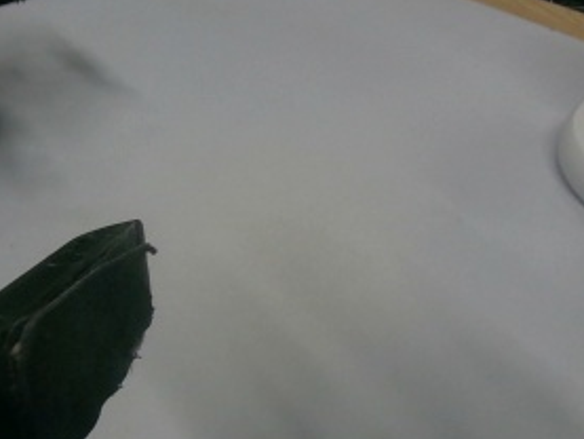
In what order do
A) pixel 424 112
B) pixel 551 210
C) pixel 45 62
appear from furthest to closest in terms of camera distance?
1. pixel 45 62
2. pixel 424 112
3. pixel 551 210

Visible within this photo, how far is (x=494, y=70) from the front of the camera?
352 millimetres

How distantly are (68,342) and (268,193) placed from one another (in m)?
0.221

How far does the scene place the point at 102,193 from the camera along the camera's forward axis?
0.290 metres

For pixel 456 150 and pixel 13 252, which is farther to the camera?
pixel 456 150

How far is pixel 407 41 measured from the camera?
0.390 metres

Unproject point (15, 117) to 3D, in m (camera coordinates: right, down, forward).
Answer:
(-0.200, -0.075, 0.345)

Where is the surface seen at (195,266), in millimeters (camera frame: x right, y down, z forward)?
(-51, 25, 249)

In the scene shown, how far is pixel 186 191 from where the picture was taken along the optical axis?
28.6 centimetres

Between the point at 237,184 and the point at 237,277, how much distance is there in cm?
6.9

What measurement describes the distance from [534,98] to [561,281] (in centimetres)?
16.4

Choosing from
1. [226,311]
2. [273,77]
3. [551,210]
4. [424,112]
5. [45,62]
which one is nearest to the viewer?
[226,311]

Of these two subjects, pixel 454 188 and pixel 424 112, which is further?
pixel 424 112

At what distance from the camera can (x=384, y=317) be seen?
8.69 inches

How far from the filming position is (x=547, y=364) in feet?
0.654

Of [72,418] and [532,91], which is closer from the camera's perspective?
[72,418]

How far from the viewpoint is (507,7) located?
44.9 cm

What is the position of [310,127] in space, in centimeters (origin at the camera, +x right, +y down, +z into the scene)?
(1.4, -6.4, 31.9)

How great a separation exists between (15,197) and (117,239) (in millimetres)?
258

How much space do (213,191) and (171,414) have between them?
0.132m

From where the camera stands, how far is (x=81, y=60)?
39.4cm

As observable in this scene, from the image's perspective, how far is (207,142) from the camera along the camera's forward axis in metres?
0.315

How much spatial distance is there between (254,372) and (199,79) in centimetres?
24.6
